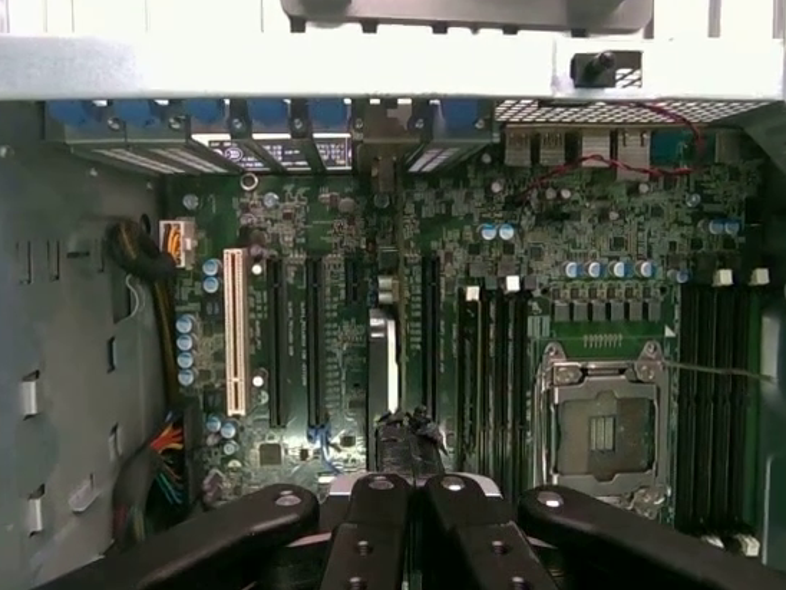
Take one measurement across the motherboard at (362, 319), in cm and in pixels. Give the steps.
Real size ~ 28.2 cm
Edge pixels: (178, 316), (700, 325)
Size in the image = sqrt((700 - 178)**2 + (325 - 316)**2) = 522 px
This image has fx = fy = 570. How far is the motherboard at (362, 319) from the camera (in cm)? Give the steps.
Distance = focal length * real size / size in the image = 570 * 28.2 / 522 = 30.8 cm
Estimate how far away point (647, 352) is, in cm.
31.0
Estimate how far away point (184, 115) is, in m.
0.186
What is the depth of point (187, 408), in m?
0.283
